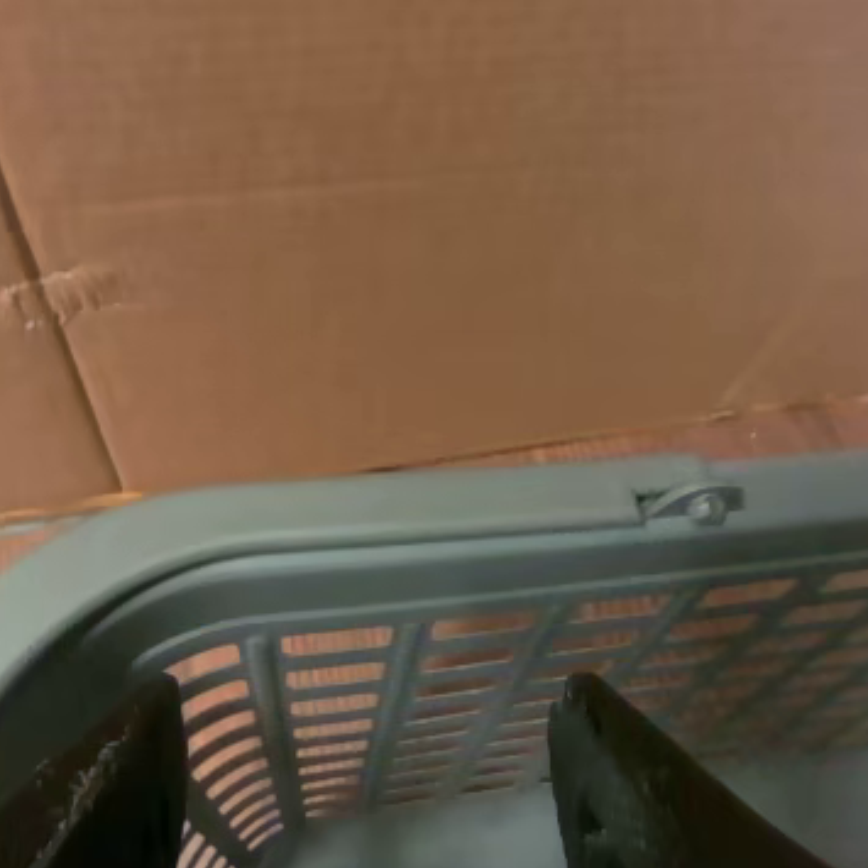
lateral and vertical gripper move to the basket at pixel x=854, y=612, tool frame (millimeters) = right by 147 / down by 78
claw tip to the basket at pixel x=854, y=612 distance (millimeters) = 205
